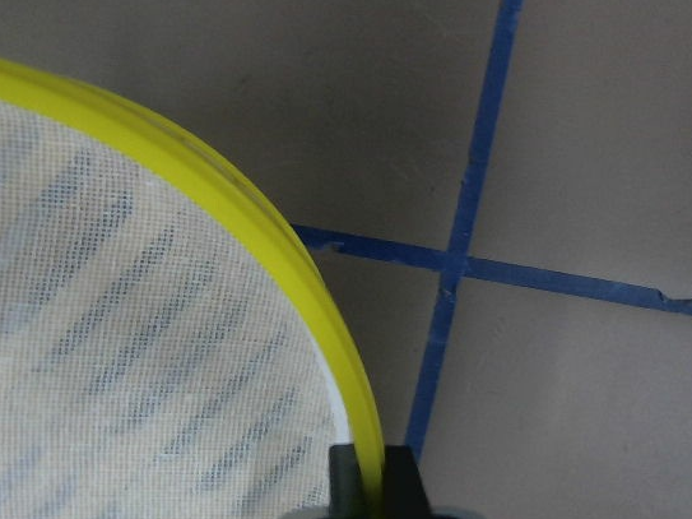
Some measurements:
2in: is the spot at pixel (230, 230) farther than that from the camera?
Yep
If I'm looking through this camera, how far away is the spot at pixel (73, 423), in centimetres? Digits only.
15.8
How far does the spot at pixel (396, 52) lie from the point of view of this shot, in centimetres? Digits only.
27.1
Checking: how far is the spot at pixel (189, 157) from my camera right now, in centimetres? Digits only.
11.9
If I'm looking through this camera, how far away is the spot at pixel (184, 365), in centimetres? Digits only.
15.9
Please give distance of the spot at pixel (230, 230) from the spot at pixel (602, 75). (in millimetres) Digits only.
223
